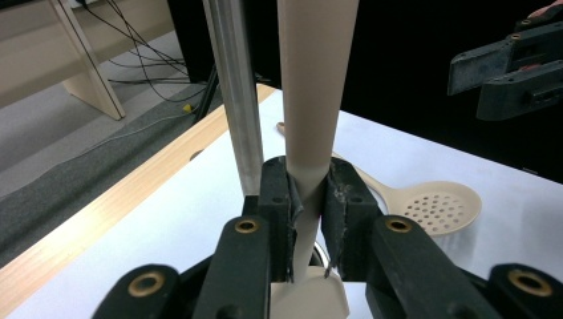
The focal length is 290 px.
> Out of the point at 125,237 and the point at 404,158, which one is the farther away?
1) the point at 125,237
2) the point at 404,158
2
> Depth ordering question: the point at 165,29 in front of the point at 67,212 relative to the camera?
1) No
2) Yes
1
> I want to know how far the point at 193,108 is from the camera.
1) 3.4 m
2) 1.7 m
2
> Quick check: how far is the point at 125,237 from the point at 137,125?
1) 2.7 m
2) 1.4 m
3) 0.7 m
2
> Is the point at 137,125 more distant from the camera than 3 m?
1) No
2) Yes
1
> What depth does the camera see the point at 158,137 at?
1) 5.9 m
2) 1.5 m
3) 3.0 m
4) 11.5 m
2
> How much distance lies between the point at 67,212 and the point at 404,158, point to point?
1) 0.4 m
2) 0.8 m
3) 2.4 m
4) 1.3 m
4
